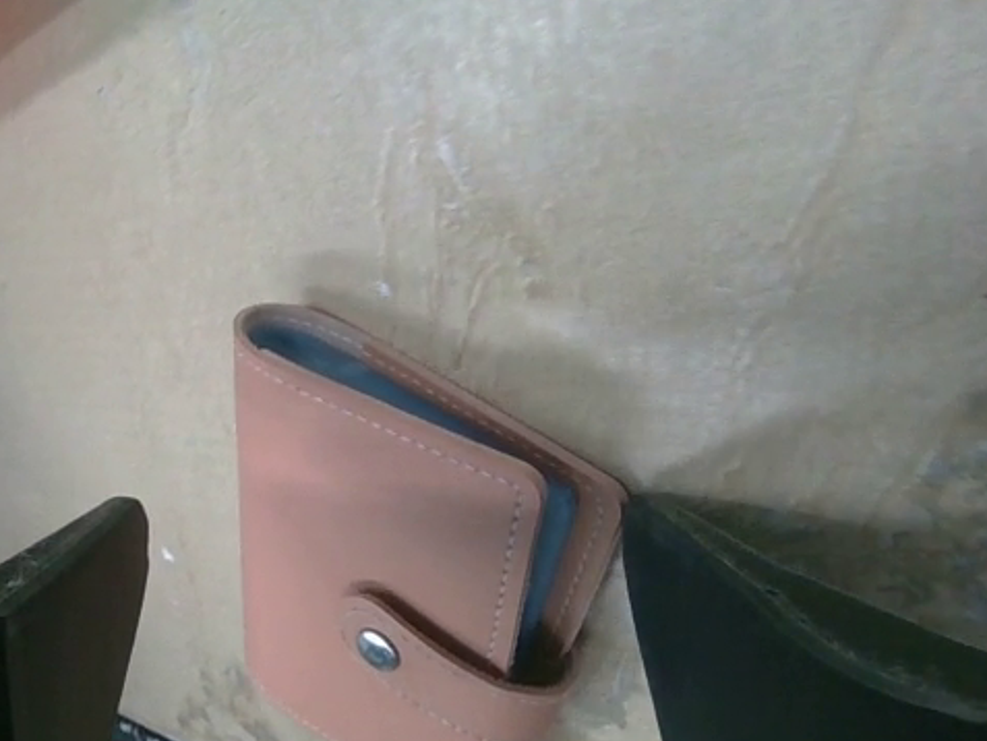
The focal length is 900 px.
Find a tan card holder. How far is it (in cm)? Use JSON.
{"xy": [429, 518], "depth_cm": 15.7}
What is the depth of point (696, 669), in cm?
11.4
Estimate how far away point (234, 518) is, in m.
0.239
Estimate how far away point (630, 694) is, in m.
0.173
